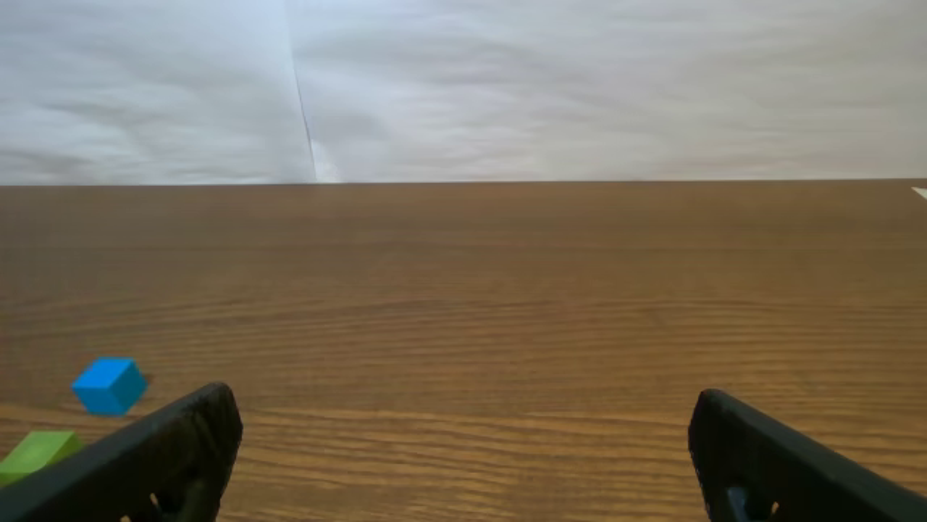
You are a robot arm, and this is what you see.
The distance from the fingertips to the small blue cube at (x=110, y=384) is 31.5cm.
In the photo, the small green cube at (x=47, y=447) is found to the left of the gripper.
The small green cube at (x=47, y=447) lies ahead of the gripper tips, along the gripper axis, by 10.8cm.
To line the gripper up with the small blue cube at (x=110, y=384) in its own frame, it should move 23.4cm to the left and 14.2cm down.
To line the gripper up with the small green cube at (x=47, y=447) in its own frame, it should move 23.5cm to the left and 14.2cm down.
